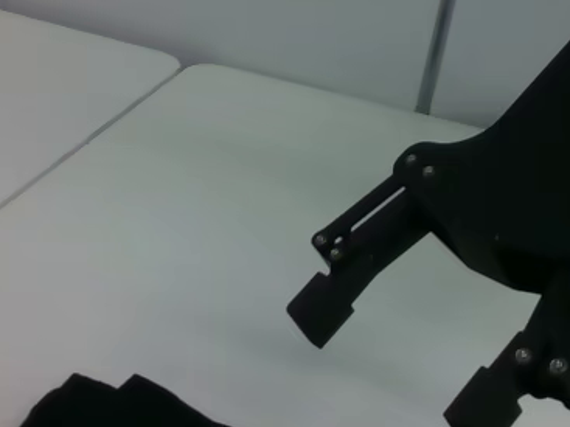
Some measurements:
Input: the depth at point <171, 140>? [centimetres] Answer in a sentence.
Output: The camera sees point <171, 140> at a depth of 64.5 centimetres.
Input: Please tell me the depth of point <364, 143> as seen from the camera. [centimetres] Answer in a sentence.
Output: The z-distance from the camera to point <364, 143> is 69.1 centimetres.
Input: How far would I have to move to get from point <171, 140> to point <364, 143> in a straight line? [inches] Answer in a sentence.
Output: Measured in 3D, the distance from point <171, 140> to point <364, 143> is 5.6 inches.
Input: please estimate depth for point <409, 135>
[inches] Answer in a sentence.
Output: The camera is separated from point <409, 135> by 28.1 inches.
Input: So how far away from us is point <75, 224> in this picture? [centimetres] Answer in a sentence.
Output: Along the camera's viewing axis, point <75, 224> is 53.2 centimetres out.
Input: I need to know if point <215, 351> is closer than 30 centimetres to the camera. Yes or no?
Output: no
